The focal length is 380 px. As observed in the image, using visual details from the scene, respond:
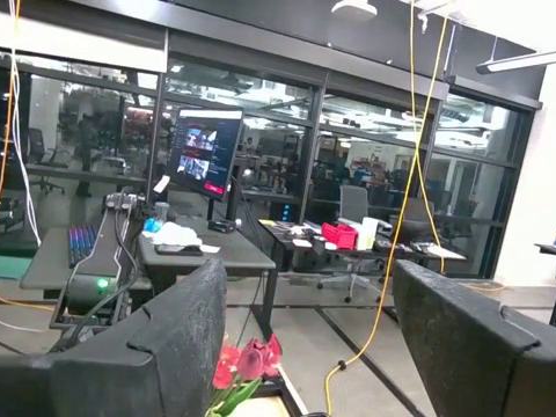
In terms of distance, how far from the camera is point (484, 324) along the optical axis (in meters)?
0.067

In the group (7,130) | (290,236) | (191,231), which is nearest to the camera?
(191,231)

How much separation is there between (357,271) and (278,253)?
1.534 m

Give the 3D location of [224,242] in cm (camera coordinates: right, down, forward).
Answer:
(-21.4, 13.6, 150.0)

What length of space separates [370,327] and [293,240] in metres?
1.264

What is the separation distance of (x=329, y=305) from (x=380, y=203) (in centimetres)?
126.9

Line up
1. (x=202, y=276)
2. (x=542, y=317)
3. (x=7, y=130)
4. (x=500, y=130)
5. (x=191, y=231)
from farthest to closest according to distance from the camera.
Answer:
(x=500, y=130) > (x=542, y=317) > (x=7, y=130) > (x=191, y=231) > (x=202, y=276)

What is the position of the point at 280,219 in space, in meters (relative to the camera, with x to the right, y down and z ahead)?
(0.029, 0.107, 3.640)

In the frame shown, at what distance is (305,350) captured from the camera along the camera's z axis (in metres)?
2.649

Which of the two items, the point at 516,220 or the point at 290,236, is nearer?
the point at 290,236

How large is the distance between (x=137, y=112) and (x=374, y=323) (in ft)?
9.033

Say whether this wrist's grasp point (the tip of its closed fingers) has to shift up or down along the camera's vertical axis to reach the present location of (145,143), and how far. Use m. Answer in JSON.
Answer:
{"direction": "up", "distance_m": 0.595}

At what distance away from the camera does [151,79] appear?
323.3cm

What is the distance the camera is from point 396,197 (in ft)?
13.409

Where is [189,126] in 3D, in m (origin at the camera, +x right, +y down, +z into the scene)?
(-0.353, -0.325, 1.498)

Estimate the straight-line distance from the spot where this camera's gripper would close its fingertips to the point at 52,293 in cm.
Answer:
116.3

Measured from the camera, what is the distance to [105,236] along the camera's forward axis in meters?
0.579

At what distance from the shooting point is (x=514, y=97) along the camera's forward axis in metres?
4.321

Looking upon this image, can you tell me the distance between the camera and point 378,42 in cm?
356.2

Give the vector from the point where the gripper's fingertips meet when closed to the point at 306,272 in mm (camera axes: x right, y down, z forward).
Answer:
(278, 635, 3707)

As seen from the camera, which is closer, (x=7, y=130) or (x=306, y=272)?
(x=7, y=130)

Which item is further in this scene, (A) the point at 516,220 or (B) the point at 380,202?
(A) the point at 516,220

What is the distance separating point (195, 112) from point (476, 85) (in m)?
3.757

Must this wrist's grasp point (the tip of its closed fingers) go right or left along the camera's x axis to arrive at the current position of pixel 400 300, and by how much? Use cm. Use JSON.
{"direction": "right", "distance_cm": 2.1}

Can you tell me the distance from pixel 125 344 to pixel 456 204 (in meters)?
5.273

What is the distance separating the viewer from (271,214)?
3.619 meters

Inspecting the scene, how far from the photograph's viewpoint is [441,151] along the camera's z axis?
456.5cm
